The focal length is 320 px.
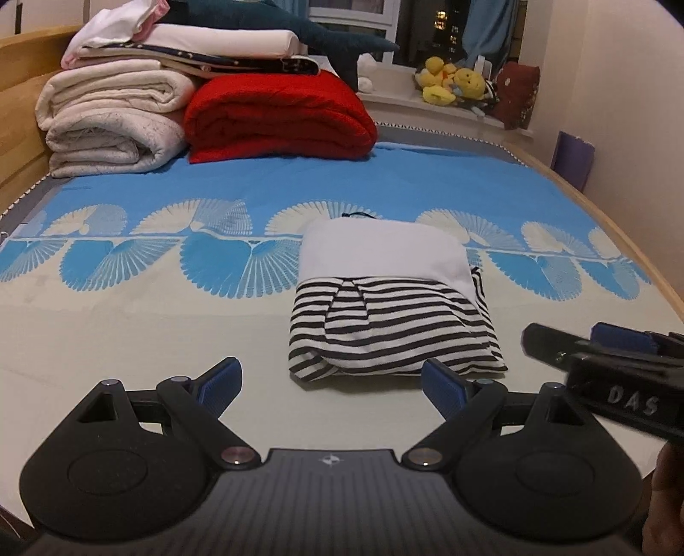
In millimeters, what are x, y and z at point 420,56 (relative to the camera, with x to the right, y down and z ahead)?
(615, -1644, 1753)

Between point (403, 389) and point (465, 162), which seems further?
point (465, 162)

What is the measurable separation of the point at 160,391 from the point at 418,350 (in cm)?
30.2

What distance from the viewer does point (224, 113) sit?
2.488ft

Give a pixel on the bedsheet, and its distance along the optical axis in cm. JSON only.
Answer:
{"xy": [128, 334], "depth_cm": 38.7}

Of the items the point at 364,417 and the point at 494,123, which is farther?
the point at 494,123

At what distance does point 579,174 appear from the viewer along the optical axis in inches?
44.08

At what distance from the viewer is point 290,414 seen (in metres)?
0.33

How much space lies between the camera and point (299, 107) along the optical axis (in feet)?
2.55

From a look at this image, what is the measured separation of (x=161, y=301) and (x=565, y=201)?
1.25m

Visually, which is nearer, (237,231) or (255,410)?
(255,410)

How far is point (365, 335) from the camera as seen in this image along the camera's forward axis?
1.137ft

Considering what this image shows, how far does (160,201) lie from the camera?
2.213 feet

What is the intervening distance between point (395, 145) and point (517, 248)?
63.8 cm

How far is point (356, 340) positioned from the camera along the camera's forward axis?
34.5 centimetres

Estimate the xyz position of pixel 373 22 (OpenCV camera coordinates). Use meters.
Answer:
(0.269, -1.800, 1.582)

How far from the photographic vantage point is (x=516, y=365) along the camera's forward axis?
409 mm

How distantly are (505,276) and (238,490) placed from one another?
629 millimetres
